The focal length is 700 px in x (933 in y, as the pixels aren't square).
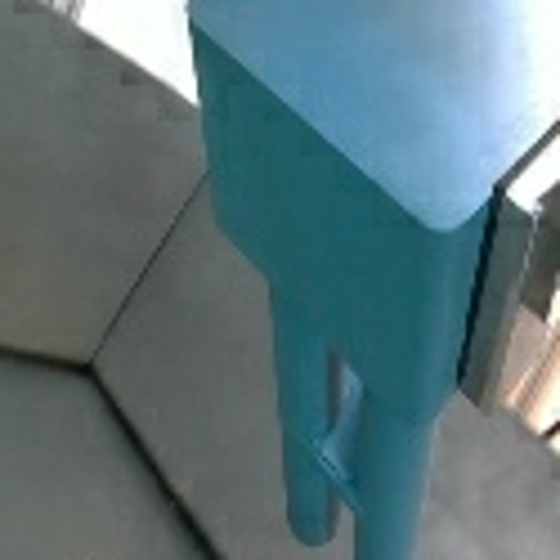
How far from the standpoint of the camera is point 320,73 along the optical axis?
12.9 centimetres

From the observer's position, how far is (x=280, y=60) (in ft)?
0.425

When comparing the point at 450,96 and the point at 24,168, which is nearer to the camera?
the point at 450,96

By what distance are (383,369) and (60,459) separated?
1.120 feet

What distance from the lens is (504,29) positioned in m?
0.132

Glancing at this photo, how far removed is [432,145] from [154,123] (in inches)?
20.40

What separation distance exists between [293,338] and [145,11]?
2.725ft

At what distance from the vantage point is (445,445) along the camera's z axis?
17.84 inches

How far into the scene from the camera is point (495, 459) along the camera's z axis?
0.443m

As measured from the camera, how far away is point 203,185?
2.110 feet

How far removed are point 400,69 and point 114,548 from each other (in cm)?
31.8

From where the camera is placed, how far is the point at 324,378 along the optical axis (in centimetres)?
17.7

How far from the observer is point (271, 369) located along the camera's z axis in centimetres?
50.8

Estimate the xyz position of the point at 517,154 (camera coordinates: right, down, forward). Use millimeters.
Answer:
(39, -15, 116)

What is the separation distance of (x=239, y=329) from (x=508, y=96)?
420 mm

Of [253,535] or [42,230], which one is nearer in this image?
[253,535]

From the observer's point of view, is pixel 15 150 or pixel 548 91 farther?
pixel 15 150

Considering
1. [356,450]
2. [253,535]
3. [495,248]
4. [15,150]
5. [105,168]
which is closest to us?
[495,248]

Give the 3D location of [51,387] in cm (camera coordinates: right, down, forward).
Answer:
(-15.7, 5.6, 49.1)

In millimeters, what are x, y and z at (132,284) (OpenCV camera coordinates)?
(-117, 4, 571)

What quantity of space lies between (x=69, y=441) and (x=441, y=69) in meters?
0.376

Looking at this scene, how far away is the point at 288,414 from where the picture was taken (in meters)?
0.186

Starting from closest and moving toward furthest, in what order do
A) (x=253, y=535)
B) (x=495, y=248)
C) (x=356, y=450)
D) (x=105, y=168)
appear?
(x=495, y=248)
(x=356, y=450)
(x=253, y=535)
(x=105, y=168)
